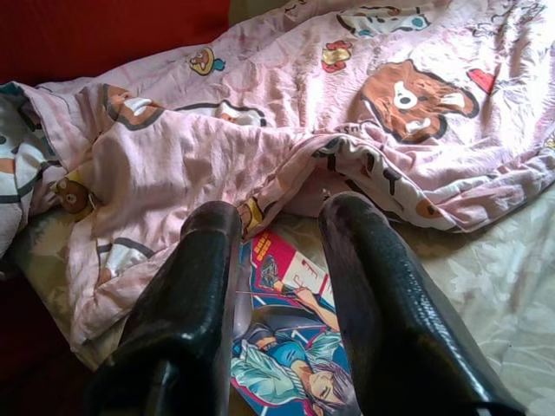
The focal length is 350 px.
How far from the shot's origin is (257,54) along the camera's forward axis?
0.707m

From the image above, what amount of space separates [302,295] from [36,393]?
0.768 meters

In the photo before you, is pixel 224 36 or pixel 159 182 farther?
pixel 224 36

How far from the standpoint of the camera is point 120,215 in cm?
42.0

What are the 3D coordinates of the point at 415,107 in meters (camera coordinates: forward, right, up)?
(0.556, 0.228, 0.155)

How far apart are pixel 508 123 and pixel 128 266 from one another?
0.551 metres

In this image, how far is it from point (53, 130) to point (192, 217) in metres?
0.482

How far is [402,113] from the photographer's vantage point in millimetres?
546

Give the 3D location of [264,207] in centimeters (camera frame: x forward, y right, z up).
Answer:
(40.6, -1.1, -0.5)

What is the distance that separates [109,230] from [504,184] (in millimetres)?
475

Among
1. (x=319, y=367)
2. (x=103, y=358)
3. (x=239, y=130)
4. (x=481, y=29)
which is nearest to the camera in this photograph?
(x=319, y=367)

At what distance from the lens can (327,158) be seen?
0.393 metres

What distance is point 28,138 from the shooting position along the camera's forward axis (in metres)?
0.468

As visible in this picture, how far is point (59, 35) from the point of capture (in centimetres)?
55.2

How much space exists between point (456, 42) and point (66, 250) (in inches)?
31.11

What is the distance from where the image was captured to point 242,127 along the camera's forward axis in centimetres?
46.3

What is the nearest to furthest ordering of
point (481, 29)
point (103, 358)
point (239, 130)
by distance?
1. point (103, 358)
2. point (239, 130)
3. point (481, 29)

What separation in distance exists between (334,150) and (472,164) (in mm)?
193

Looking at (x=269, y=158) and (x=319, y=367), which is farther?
(x=269, y=158)

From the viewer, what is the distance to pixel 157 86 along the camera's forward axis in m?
0.618

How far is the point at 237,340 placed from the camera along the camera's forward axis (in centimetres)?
32.9

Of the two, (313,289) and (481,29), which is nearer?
(313,289)

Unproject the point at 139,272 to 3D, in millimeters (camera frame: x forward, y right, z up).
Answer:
(382, -149, -77)
